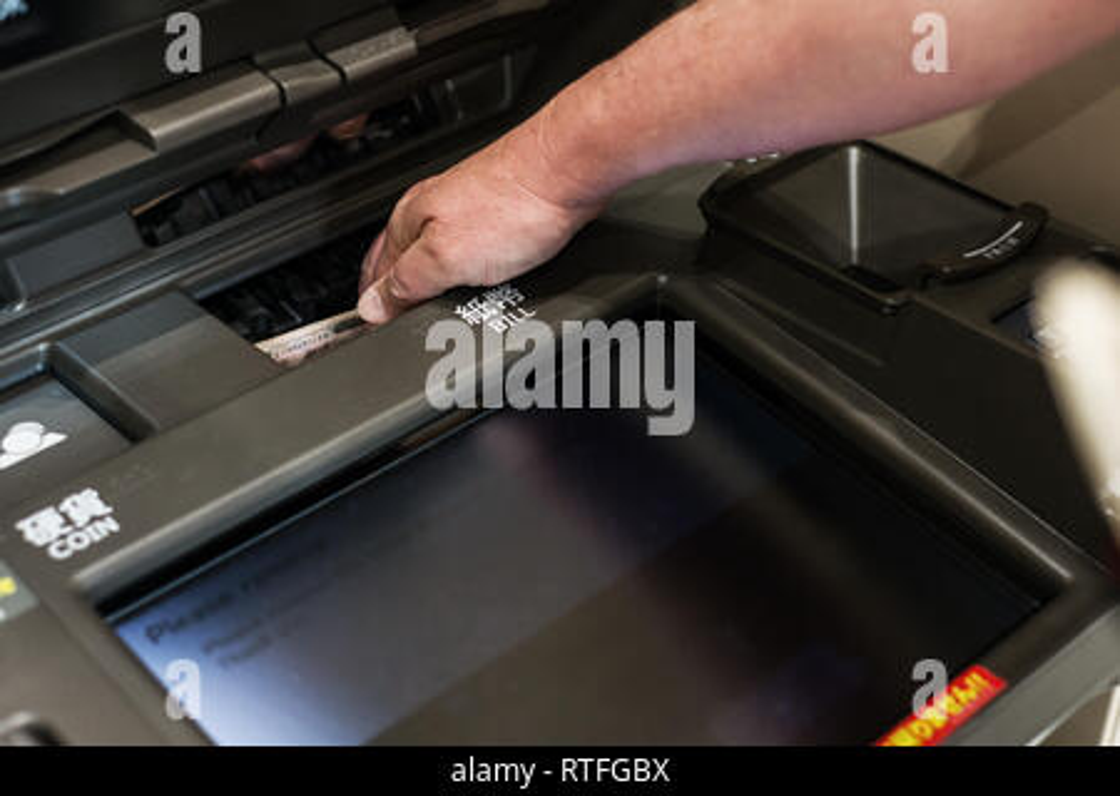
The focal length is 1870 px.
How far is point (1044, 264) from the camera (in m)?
0.864
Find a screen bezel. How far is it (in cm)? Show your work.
Pixel: (466, 419)
Endpoints: (108, 605), (1049, 583)
Size in pixels = sqrt((1049 - 108)^2 + (605 - 583)^2) = 941 px
True size: about 41.7 cm
Depth = focal length * true size / size in pixels = 1870 * 41.7 / 941 = 82.9 cm
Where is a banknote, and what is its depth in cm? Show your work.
Pixel: (312, 339)
Endpoints: (265, 351), (364, 322)
Size in pixels = sqrt((364 - 265)^2 + (351 - 322)^2) = 103 px
True size: about 5.1 cm
Depth = focal length * true size / size in pixels = 1870 * 5.1 / 103 = 92.6 cm
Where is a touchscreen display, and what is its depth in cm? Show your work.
Pixel: (583, 595)
Endpoints: (120, 625), (1024, 595)
Size in pixels = sqrt((1024 - 120)^2 + (625 - 595)^2) = 904 px
True size: about 38.5 cm
Depth = focal length * true size / size in pixels = 1870 * 38.5 / 904 = 79.6 cm
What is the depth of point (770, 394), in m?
0.876
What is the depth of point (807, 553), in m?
0.815
